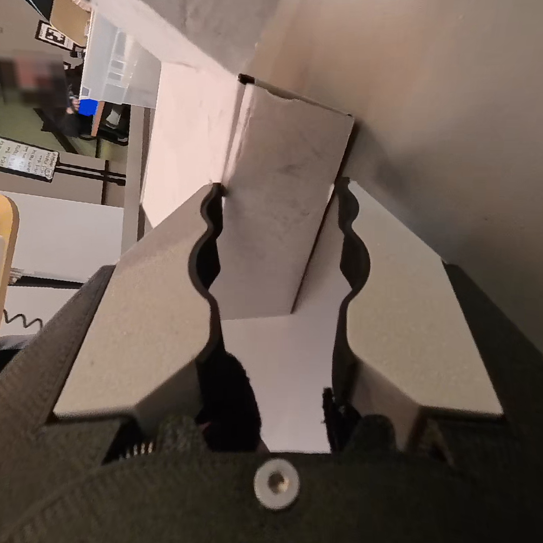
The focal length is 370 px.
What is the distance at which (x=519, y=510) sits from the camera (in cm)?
5.4

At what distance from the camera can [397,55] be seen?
0.465 ft

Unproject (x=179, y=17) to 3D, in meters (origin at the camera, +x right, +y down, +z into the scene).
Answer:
(-0.033, -0.091, 0.123)

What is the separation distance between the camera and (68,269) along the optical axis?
4348 mm

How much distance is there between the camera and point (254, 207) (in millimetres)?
154

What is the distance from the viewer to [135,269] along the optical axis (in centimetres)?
9.2

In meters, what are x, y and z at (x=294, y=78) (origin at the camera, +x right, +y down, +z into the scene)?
(0.014, -0.116, 0.208)

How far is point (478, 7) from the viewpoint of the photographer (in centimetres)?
11.2

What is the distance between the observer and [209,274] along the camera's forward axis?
0.352 feet

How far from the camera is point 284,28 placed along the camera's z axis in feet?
0.73

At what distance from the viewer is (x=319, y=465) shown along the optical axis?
5.5 centimetres

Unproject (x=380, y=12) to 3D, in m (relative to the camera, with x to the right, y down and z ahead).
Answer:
(0.048, -0.115, 0.150)
